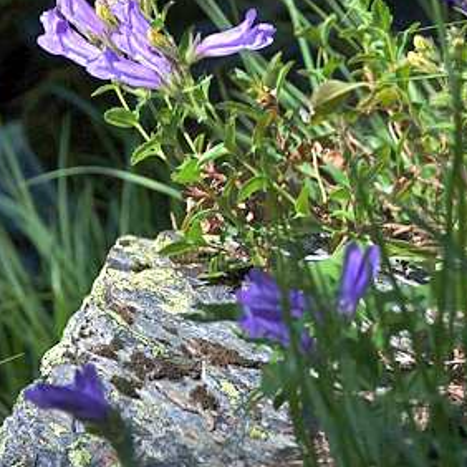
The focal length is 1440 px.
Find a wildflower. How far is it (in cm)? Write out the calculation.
Location: (103, 40)
Edge pixels: (50, 9), (164, 77)
Size in the image = √((164 - 50)² + (77 - 9)²) = 133 px
True size ≈ 5.6 cm
Distance = focal length · true size / size in the image = 1440 · 5.6 / 133 = 60.6 cm
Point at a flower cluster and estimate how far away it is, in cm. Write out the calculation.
Location: (129, 25)
Edge pixels: (50, 9), (264, 47)
Size in the image = √((264 - 50)² + (47 - 9)²) = 217 px
True size ≈ 9.0 cm
Distance = focal length · true size / size in the image = 1440 · 9.0 / 217 = 59.7 cm
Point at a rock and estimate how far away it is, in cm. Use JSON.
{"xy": [151, 399], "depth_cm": 59.5}
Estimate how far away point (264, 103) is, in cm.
63.0
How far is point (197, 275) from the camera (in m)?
0.66
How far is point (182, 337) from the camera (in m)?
0.63
